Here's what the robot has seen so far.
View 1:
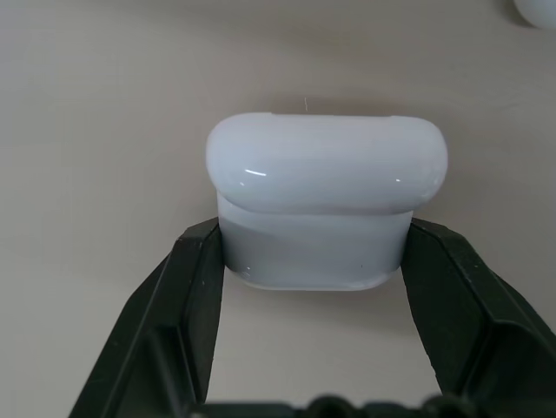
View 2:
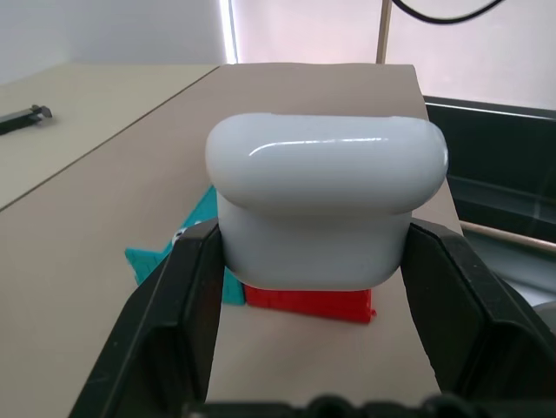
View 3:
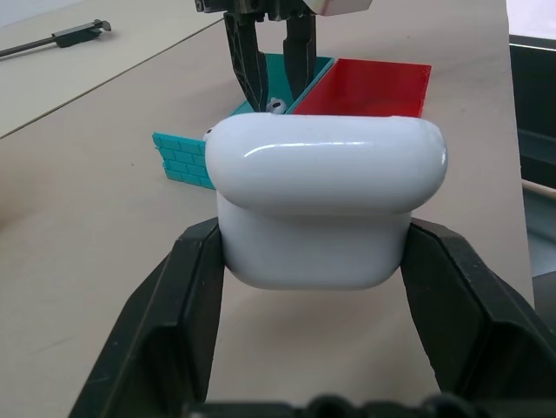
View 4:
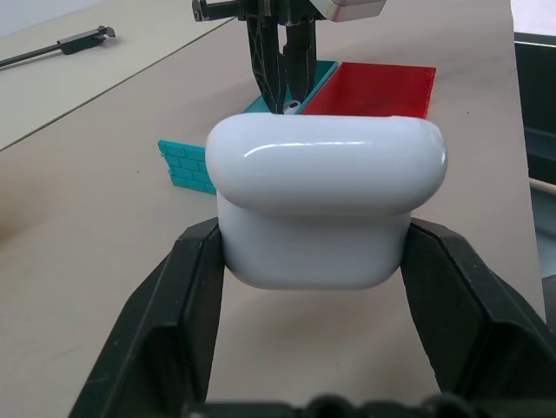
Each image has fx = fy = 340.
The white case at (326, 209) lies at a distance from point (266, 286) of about 3.3cm.
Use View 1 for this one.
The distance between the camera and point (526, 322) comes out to 6.0cm.
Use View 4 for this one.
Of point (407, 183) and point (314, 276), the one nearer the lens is point (407, 183).
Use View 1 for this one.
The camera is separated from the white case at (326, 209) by 7.7cm.
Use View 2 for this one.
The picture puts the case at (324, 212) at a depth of 7.5cm.
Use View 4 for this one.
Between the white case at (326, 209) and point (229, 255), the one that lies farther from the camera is point (229, 255).
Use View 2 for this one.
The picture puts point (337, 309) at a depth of 17.7cm.
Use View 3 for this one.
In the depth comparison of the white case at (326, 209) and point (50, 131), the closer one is the white case at (326, 209).
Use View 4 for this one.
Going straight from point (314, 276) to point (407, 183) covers 3.5cm.
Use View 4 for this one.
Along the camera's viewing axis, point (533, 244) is 16.0cm out.
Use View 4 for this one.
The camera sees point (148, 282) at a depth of 6.9cm.
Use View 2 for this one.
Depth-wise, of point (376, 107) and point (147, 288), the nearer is point (147, 288).
